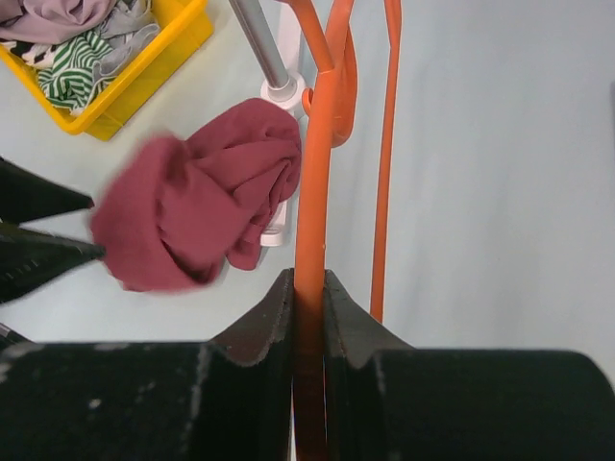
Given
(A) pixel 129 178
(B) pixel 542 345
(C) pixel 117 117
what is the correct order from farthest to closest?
(C) pixel 117 117, (A) pixel 129 178, (B) pixel 542 345

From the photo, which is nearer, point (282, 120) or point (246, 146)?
point (246, 146)

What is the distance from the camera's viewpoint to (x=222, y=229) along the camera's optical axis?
39.2 cm

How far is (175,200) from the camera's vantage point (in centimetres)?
39.2

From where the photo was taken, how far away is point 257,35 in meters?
0.344

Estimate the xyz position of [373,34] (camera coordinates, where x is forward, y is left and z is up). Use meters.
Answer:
(0.461, -0.076, 0.246)

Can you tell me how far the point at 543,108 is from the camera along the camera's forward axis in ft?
1.295

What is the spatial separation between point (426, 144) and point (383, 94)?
0.264 ft

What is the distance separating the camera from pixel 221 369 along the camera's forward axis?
1.60 inches

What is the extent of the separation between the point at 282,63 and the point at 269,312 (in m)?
0.361

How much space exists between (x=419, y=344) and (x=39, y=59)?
619mm

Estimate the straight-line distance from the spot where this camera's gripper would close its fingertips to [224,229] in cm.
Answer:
25.9

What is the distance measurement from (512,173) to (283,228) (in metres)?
0.245

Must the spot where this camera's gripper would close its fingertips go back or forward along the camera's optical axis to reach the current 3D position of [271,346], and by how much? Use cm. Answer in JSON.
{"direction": "back", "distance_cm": 7.3}

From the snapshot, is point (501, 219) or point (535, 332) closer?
point (535, 332)

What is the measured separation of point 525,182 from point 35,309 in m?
0.600

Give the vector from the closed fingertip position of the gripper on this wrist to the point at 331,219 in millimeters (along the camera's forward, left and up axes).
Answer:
(267, -22, 32)

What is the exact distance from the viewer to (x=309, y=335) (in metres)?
0.111

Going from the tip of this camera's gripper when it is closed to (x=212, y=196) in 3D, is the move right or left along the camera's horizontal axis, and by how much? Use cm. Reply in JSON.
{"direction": "left", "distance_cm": 10.0}

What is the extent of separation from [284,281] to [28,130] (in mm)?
617

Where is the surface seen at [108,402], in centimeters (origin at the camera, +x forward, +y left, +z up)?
(3.1, 1.7, -1.4)

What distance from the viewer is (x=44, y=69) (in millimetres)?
514

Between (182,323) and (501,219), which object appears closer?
(501,219)

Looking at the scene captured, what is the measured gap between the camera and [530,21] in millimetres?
421

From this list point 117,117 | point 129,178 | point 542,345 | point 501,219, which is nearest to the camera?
point 542,345

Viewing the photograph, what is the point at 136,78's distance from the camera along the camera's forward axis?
0.473 meters

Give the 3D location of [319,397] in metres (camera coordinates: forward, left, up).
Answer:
(0.105, -0.002, -0.046)
